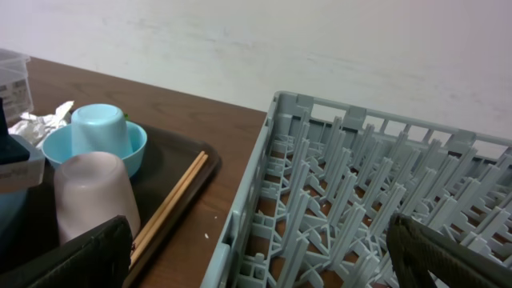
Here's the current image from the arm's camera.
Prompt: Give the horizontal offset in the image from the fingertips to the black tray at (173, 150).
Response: 132 mm left

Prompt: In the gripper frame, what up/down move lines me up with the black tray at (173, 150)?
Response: 114 mm down

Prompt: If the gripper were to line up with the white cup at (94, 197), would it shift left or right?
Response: left

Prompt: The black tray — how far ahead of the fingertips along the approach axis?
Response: 302 mm

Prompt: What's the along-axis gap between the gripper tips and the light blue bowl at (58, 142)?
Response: 220 mm

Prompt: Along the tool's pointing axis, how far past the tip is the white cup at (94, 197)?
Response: 106 mm

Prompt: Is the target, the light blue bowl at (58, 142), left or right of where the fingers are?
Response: left

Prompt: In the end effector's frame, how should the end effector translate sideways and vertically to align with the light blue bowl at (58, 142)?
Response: 247 mm left, 63 mm down

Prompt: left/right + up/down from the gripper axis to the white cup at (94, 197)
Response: 134 mm left, 61 mm down

